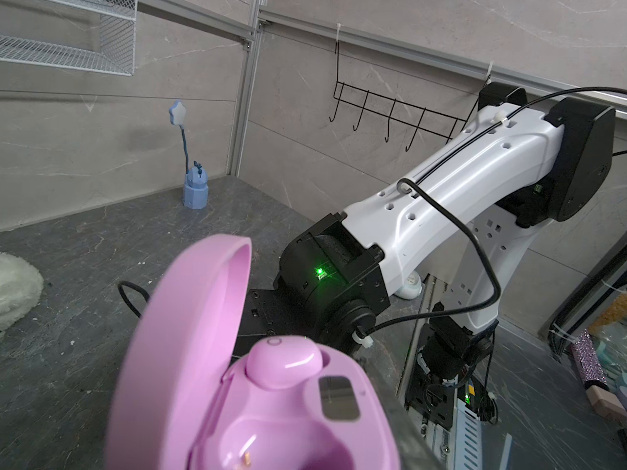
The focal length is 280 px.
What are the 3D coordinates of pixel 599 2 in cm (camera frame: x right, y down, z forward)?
(51.0, -38.9, 50.4)

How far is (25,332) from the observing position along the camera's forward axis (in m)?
0.364

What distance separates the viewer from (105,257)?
0.504 meters

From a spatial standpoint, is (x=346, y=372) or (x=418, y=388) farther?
(x=418, y=388)

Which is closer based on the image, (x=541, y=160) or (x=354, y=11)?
(x=541, y=160)

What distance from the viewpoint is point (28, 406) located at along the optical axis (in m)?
0.308

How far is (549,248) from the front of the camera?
668mm

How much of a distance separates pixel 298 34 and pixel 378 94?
0.289 metres

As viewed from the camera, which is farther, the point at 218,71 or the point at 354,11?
the point at 218,71

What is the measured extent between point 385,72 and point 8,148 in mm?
798

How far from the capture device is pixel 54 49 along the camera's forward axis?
42.4 cm

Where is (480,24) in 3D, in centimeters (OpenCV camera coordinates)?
(35.1, -41.6, 58.3)

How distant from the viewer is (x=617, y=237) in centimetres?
60.9

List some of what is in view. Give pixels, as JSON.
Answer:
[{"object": "glossy lilac charging case", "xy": [176, 349]}]

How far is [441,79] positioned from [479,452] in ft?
2.205

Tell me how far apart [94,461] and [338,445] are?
381 millimetres

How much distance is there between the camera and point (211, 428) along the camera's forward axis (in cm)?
6.3

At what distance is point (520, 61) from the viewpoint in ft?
1.887
